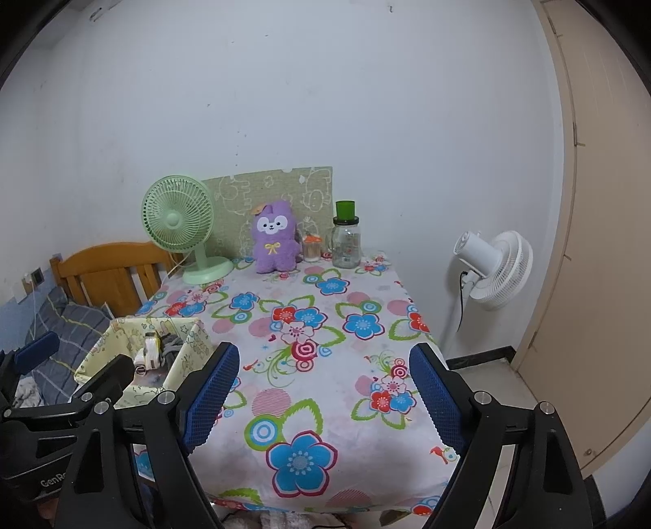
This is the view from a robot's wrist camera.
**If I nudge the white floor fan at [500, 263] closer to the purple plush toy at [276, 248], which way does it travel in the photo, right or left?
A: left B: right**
A

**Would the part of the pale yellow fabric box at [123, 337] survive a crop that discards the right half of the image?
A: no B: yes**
B

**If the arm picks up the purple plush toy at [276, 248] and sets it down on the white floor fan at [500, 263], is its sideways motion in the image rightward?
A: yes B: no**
A

